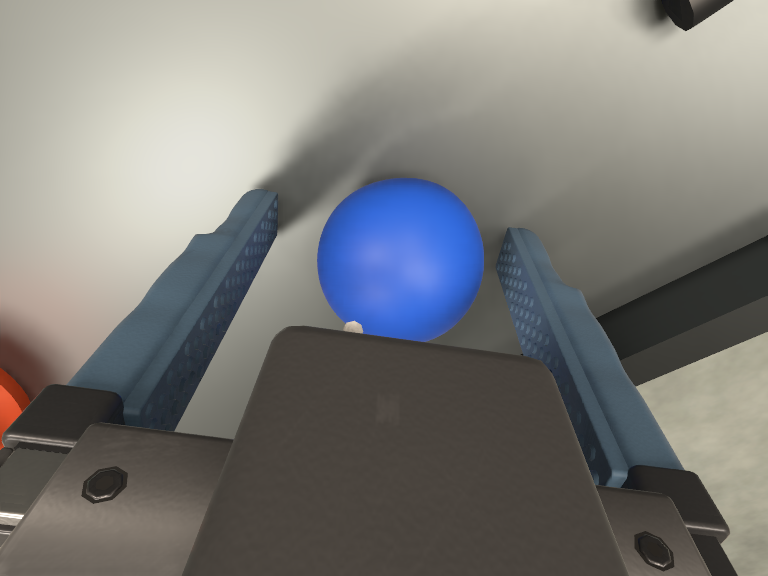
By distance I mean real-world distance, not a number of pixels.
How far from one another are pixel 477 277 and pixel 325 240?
4.5 centimetres

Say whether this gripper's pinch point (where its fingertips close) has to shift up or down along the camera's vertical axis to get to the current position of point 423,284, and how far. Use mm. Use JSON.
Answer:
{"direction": "down", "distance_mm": 20}

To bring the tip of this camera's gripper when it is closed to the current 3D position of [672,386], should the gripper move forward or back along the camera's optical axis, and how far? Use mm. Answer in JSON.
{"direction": "forward", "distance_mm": 1186}

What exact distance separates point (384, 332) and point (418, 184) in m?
0.043

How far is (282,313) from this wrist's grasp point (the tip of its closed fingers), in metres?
0.058

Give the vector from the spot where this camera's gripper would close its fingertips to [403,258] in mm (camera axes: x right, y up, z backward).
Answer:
(3, -13, 47)

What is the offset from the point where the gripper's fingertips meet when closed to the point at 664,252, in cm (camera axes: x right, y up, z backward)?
(9.8, -0.8, 0.0)

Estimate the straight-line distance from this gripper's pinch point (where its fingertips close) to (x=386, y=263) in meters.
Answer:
0.048

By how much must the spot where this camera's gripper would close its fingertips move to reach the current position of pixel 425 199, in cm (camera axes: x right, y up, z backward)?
(0.9, 0.3, 4.1)

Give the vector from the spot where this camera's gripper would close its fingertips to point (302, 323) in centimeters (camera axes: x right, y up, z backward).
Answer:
(-3.6, -3.5, -2.5)

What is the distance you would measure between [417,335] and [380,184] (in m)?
0.045

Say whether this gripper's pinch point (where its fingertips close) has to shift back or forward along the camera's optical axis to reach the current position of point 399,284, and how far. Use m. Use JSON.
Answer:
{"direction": "back", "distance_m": 0.045}

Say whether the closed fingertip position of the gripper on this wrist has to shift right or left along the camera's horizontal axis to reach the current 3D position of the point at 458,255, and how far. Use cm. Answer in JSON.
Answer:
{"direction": "right", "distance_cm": 1.8}

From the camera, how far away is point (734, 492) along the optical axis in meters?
1.601

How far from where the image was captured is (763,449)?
1.479m

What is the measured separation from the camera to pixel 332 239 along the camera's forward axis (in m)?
0.130

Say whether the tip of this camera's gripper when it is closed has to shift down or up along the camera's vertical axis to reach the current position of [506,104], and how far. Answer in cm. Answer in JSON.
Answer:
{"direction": "up", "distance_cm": 3.6}

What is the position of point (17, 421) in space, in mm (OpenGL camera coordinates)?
(-54, -20, -69)

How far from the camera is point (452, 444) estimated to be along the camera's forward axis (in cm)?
4.0

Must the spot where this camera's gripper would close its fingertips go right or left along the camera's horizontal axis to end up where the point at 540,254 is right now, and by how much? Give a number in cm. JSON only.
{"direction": "right", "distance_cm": 4.7}
